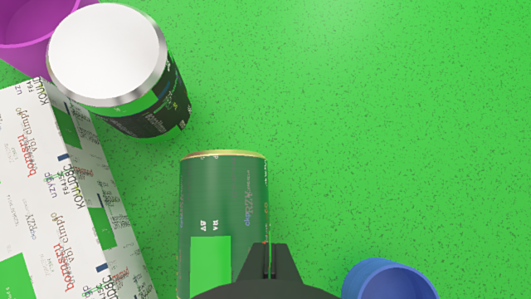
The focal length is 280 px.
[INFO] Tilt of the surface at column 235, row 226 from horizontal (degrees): 14
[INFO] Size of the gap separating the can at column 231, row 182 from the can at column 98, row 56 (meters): 0.032
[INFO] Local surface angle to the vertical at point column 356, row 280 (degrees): 0
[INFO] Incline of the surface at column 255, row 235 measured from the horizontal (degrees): 39
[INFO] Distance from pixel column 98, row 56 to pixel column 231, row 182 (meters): 0.118
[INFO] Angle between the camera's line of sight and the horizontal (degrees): 77
